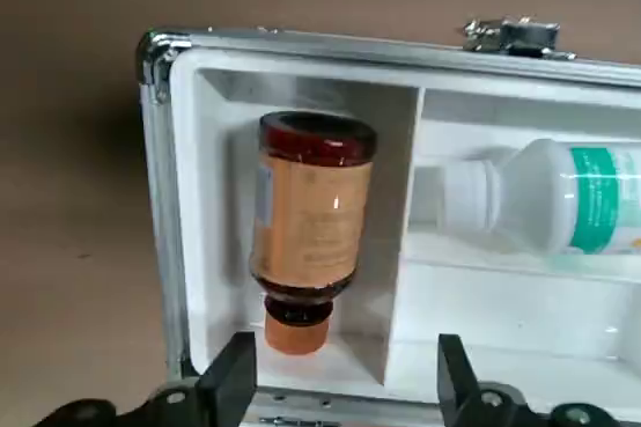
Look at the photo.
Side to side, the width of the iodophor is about 41 millimetres.
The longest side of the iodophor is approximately 102 millimetres.
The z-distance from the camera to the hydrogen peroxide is 153 millimetres.
